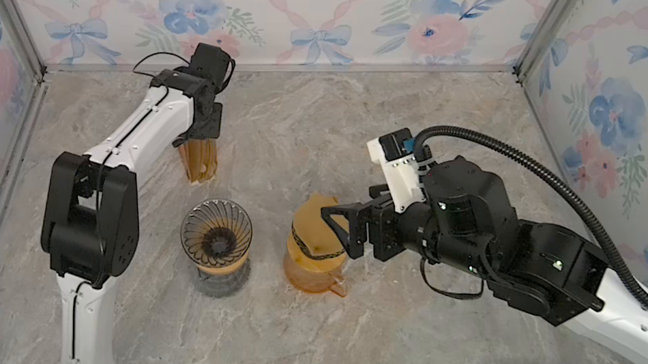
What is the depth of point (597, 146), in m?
1.023
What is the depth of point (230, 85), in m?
1.224
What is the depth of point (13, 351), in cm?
83.1
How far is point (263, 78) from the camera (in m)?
1.230
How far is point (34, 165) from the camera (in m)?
1.064
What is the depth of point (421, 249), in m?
0.571
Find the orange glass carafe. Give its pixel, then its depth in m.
(318, 281), 0.900 m
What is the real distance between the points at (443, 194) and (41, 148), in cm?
88.7
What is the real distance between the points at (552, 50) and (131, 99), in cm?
99.3
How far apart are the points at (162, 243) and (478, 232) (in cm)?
61.1
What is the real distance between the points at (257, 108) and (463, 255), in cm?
70.2
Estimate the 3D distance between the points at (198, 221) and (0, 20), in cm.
68.1
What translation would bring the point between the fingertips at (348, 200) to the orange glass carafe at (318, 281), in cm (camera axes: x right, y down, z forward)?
-1.3, 17.7, 20.9
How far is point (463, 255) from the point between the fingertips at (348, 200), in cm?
18.9
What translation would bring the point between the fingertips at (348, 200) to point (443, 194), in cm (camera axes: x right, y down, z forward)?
5.4, -3.6, -20.0
